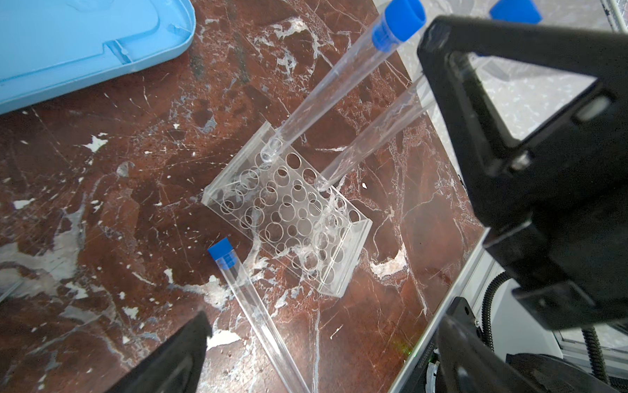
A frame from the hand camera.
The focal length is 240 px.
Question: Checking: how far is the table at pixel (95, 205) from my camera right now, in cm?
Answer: Looks like 16.2 cm.

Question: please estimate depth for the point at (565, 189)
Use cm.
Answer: 7.3 cm, roughly.

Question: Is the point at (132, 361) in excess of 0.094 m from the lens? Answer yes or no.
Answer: yes

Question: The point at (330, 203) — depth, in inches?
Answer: 9.9 in or so.

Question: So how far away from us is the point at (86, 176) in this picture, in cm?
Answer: 16.3 cm, roughly.

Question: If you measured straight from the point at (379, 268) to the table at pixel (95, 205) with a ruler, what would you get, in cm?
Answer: That's roughly 25.5 cm.

